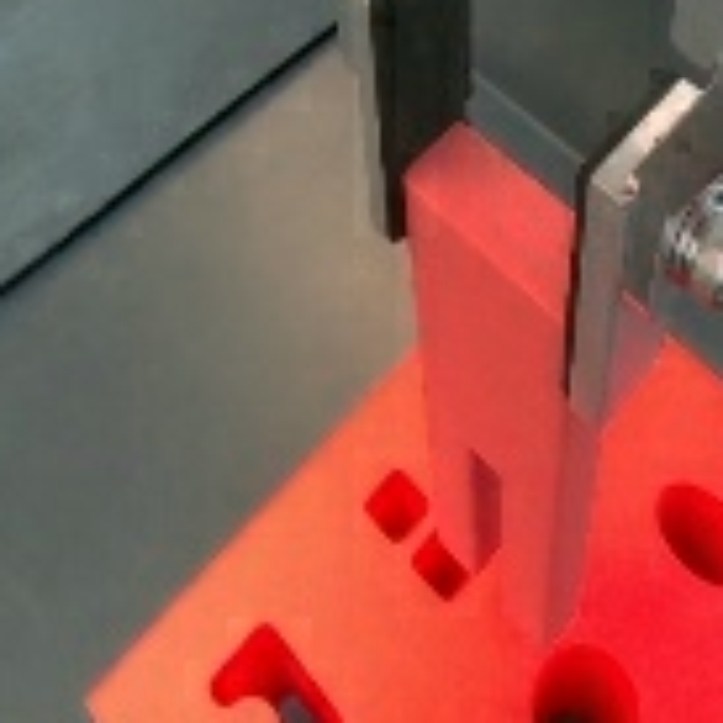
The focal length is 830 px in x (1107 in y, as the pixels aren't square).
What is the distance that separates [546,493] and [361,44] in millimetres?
72

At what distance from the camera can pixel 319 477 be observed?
31.1 centimetres

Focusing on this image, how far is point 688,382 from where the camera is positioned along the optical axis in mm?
313

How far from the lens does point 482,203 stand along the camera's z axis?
145 millimetres

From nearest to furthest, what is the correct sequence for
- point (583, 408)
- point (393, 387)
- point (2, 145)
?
point (583, 408) → point (393, 387) → point (2, 145)

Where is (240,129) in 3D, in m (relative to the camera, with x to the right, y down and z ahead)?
(-0.066, -0.097, 0.484)

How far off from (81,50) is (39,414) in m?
0.151

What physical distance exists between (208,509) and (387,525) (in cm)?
9.2

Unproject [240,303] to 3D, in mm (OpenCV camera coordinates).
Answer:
(-59, -21, 422)

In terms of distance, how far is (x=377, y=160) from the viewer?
147 mm

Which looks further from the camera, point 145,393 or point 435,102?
point 145,393

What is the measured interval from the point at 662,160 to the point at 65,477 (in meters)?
0.332

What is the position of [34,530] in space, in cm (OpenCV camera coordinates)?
(-14.0, 5.6, 37.1)

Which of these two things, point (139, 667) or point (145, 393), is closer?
point (139, 667)

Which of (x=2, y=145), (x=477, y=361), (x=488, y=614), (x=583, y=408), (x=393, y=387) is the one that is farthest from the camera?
(x=2, y=145)

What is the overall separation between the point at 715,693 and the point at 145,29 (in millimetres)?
384

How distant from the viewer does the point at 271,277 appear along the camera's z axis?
1.405ft

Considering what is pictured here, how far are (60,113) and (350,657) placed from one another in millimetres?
286

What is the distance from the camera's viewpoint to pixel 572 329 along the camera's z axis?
0.125 metres

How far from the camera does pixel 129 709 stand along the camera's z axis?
0.904 ft

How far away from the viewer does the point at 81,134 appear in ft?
1.494

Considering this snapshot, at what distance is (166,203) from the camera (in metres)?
0.461

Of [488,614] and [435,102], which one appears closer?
[435,102]
